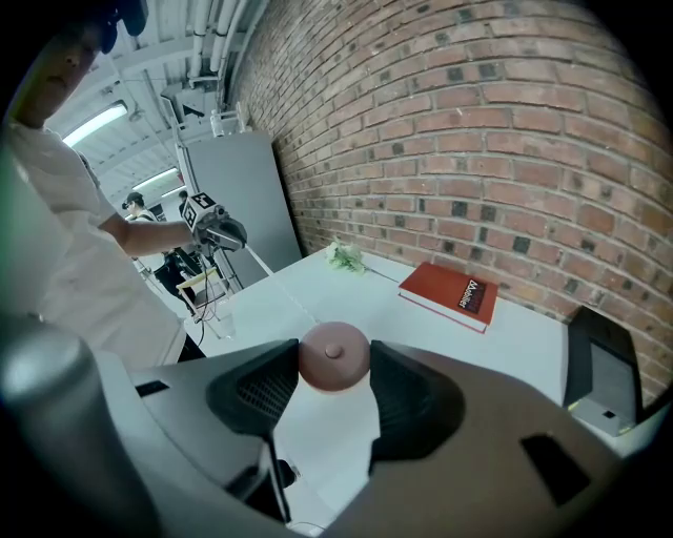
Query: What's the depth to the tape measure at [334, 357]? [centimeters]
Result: The camera is 9.1 centimeters from the tape measure at [334, 357].
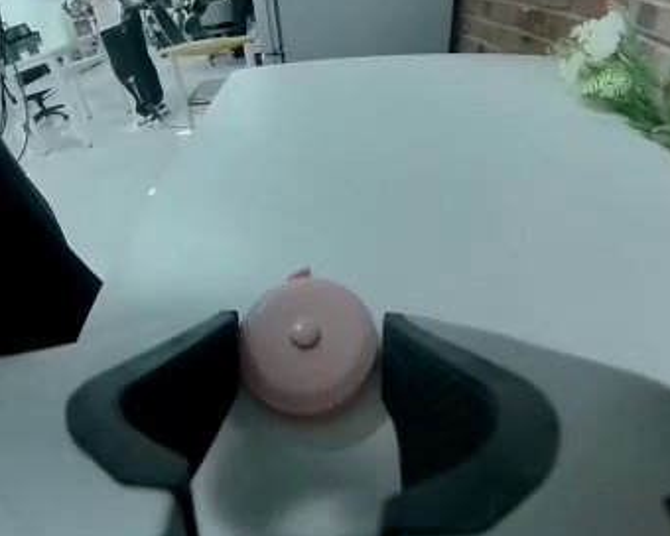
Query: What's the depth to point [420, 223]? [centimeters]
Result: The camera is 16.6 centimeters from point [420, 223].
